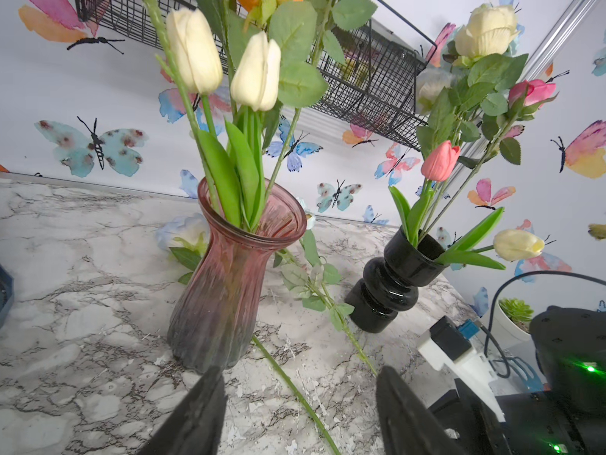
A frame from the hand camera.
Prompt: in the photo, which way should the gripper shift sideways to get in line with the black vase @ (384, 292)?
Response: right

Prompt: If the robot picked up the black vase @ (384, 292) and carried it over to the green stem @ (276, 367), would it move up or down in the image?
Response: down

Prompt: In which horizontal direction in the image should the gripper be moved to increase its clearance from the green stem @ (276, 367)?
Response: right

